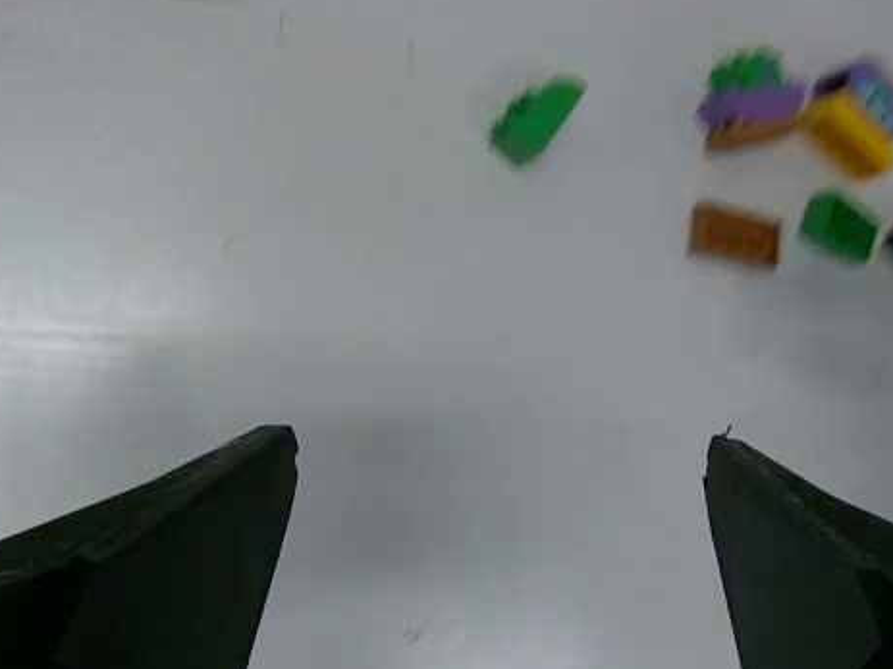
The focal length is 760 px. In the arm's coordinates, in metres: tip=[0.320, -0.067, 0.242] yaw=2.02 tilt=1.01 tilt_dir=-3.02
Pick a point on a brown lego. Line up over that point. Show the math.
Brown lego: pixel (726, 232)
Going straight down, the gripper lands at: (289, 420)
Gap right in the image: about 0.253 m
Gap up in the image: about 0.115 m
Image right, in the arm's axes = (cos(yaw), sin(yaw)) = (cos(2.02), sin(2.02)) = (-0.434, 0.901)
Image up, in the arm's axes = (-sin(yaw), cos(yaw)) = (-0.901, -0.434)
Move = gap right * image right + gap up * image up = 0.253 * (-0.434, 0.901) + 0.115 * (-0.901, -0.434) = (-0.213, 0.178) m
New position = tip + move = (0.320, -0.067) + (-0.213, 0.178) = (0.107, 0.111) m
Length of the move = sqrt((-0.213)^2 + 0.178^2) = 0.278 m
Lined up already (within 0.02 m)? 0.278 >= 0.02, so no
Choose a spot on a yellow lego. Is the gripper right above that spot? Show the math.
Yellow lego: pixel (841, 130)
Going straight down, the gripper lands at: (289, 420)
Gap right in the image: about 0.333 m
Gap up in the image: about 0.187 m
Image right, in the arm's axes = (cos(yaw), sin(yaw)) = (cos(2.02), sin(2.02)) = (-0.434, 0.901)
Image up, in the arm's axes = (-sin(yaw), cos(yaw)) = (-0.901, -0.434)
Move = gap right * image right + gap up * image up = 0.333 * (-0.434, 0.901) + 0.187 * (-0.901, -0.434) = (-0.313, 0.219) m
New position = tip + move = (0.320, -0.067) + (-0.313, 0.219) = (0.007, 0.152) m
Length of the move = sqrt((-0.313)^2 + 0.219^2) = 0.382 m
Lined up (within 0.02 m)? 0.382 >= 0.02, so no
